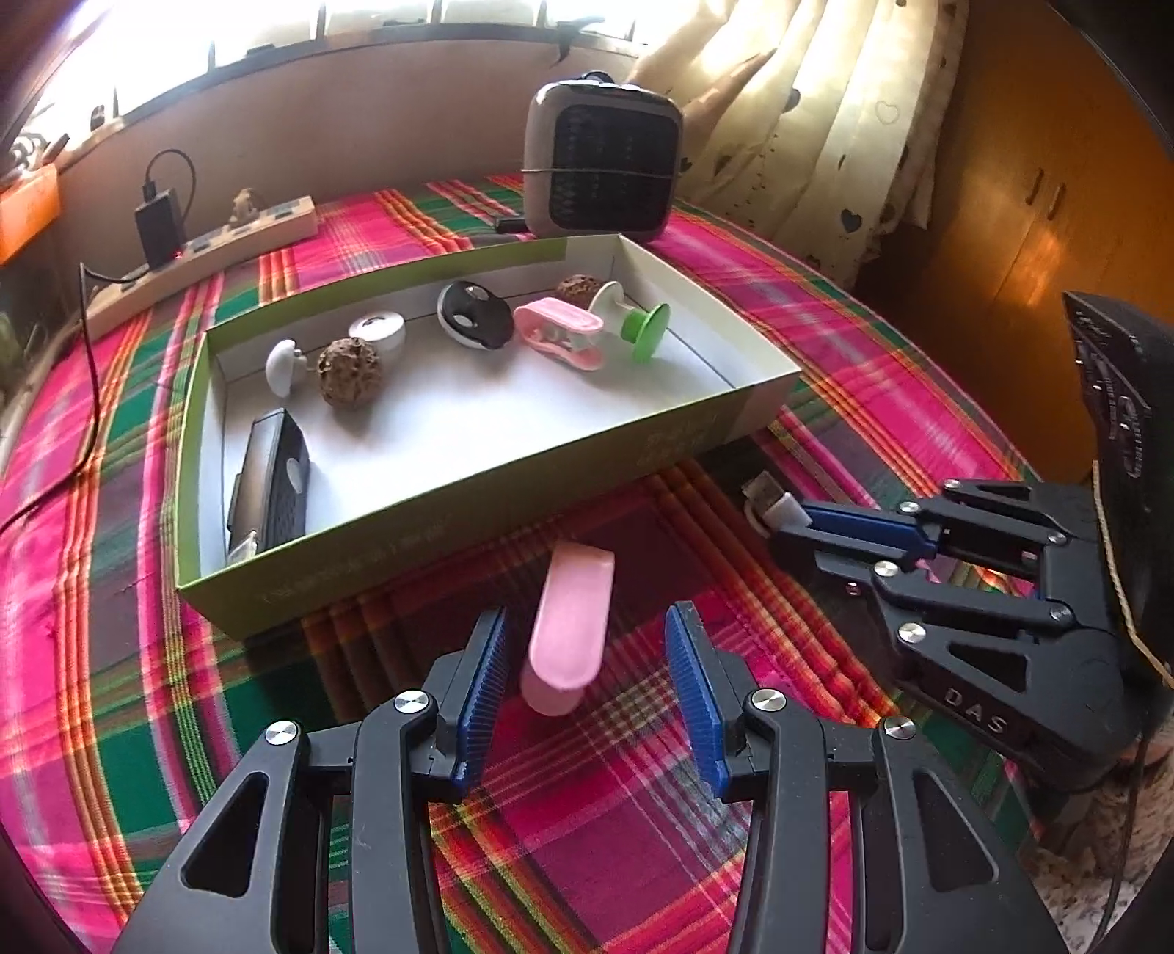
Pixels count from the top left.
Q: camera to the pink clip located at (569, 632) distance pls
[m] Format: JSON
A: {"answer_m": 0.109}
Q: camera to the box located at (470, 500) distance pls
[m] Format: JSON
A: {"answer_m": 0.123}
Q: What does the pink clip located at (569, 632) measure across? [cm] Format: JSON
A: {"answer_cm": 1.8}
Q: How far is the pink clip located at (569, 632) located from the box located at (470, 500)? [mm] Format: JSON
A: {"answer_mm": 45}
